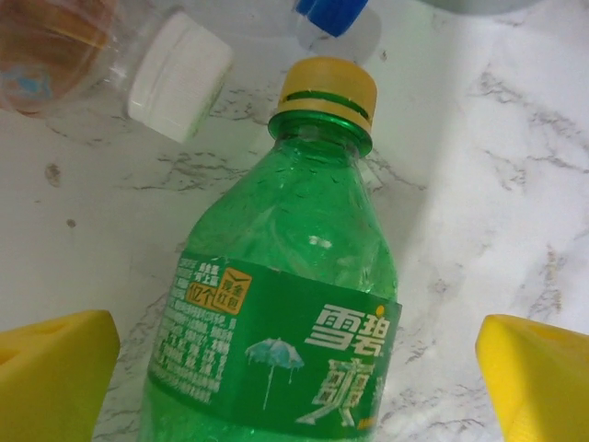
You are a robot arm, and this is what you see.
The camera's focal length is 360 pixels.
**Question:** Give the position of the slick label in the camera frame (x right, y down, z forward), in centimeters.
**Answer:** [-0.4, 2.4, 7.2]

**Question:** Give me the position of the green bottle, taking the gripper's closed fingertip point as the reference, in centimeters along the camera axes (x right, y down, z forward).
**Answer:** [-0.3, -2.3, -1.6]

